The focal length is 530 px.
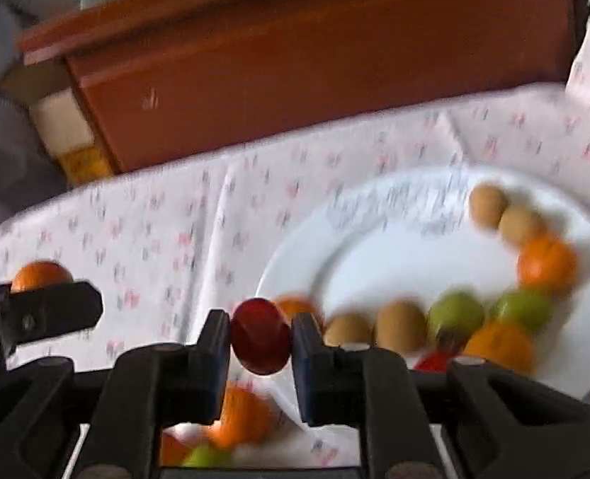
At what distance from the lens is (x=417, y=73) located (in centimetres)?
40.7

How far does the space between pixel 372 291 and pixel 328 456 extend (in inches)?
3.99

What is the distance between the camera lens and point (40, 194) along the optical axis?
636 millimetres

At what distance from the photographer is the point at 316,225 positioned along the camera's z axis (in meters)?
0.339

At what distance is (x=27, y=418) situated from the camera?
0.222 feet

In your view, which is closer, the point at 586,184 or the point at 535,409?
the point at 535,409

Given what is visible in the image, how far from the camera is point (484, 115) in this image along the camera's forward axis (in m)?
0.395

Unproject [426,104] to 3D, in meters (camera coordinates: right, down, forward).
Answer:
(0.112, -0.112, 0.425)

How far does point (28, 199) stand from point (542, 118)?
1.963ft

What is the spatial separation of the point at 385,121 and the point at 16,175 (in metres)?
0.462

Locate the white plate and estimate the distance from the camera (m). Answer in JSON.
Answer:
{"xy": [379, 269], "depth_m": 0.310}

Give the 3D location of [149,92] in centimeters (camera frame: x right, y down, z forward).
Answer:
(-12.2, -12.4, 42.2)

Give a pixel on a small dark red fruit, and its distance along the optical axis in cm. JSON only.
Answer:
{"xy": [260, 337], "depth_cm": 13.6}

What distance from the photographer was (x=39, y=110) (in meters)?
0.570

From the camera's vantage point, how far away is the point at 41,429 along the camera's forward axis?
0.070m

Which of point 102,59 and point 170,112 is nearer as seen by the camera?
point 102,59

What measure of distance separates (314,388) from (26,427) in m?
0.053

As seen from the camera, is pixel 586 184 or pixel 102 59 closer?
pixel 586 184

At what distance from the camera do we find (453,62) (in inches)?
15.71
